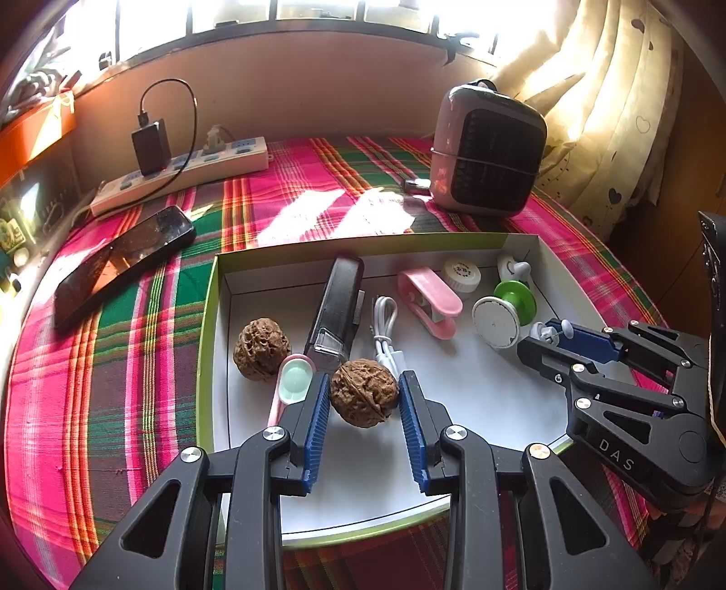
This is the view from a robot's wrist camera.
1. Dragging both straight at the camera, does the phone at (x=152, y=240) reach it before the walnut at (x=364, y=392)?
No
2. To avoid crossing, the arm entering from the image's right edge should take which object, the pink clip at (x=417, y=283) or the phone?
The pink clip
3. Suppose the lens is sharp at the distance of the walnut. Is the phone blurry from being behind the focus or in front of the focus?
Behind the focus
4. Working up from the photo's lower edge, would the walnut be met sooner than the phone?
Yes
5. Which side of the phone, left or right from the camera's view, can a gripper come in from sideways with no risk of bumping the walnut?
Left
